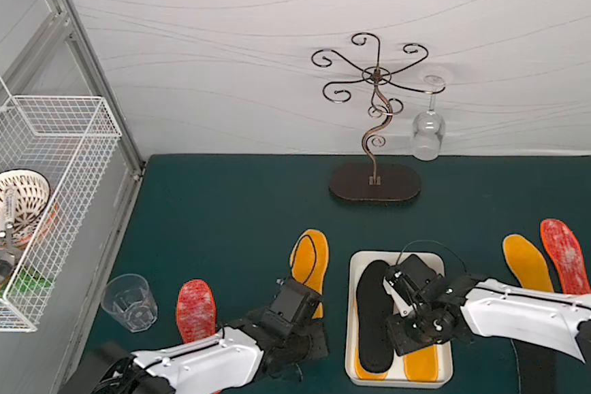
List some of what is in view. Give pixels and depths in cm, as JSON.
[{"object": "white plastic strainer", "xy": [5, 207], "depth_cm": 65.3}, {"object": "hanging wine glass", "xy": [429, 130], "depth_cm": 99.6}, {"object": "clear plastic cup", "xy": [128, 297], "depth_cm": 95.7}, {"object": "brown metal glass rack", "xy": [353, 184], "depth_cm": 117.6}]
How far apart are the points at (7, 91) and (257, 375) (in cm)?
58.7
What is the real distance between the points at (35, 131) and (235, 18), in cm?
41.7
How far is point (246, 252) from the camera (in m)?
1.07
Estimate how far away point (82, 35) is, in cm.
98.8
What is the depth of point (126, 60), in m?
1.05
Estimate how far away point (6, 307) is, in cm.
56.4
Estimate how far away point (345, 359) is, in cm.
87.2
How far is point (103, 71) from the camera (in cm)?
106.8
